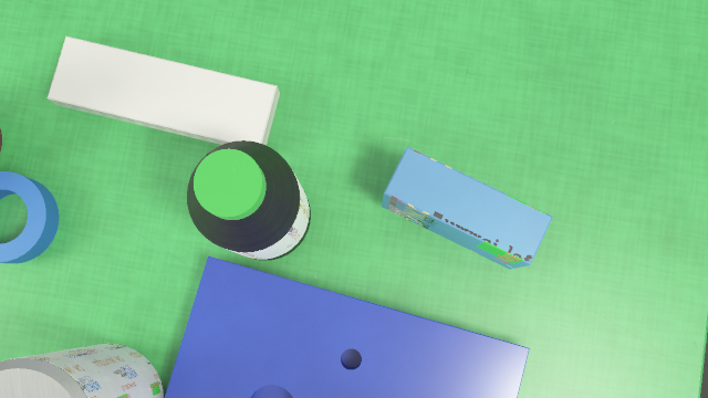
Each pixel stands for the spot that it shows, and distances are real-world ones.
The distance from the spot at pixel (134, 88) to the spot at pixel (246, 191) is 6 in.
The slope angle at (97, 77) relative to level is 0 degrees.
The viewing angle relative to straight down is 8 degrees.
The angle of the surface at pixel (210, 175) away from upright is 90 degrees.
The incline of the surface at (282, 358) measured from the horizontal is 0 degrees.
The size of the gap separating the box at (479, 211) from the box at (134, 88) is 3 in.
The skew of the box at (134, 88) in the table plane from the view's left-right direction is 14 degrees.
